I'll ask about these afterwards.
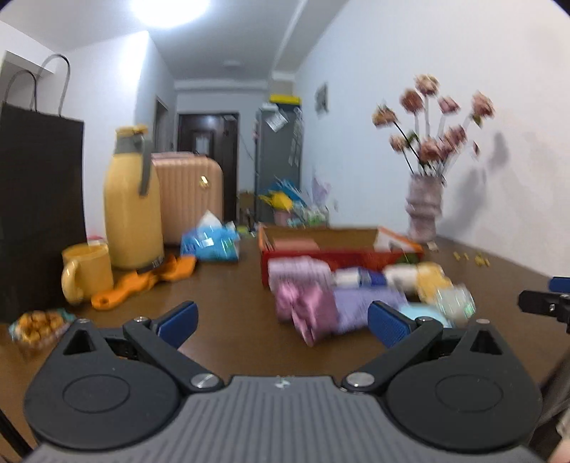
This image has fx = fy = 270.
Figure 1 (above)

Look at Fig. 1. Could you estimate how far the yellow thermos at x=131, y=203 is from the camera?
48.5 cm
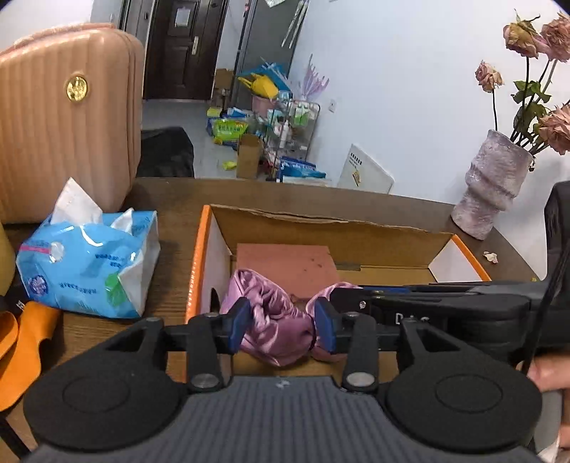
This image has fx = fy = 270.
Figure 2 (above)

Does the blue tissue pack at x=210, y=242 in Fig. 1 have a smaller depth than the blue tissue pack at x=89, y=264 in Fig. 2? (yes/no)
no
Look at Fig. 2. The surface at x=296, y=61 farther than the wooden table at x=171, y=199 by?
184.2 cm
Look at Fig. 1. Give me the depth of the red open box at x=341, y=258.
47.6 cm
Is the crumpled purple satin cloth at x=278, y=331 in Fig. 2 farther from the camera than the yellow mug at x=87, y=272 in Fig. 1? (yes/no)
no
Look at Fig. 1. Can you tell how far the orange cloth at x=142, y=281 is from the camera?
43.6 cm
